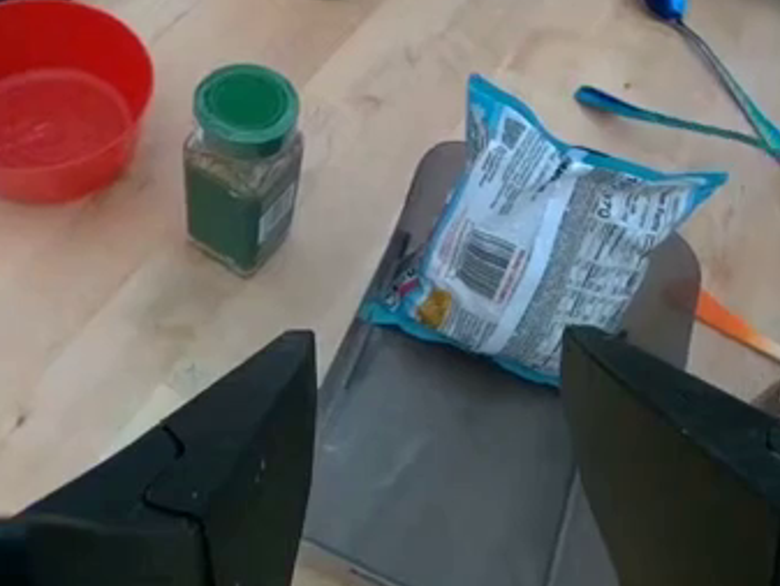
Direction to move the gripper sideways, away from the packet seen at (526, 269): left.
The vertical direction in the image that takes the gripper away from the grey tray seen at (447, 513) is up.
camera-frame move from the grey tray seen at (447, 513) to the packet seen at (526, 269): 3.2cm to the right, 11.0cm up and 1.3cm back
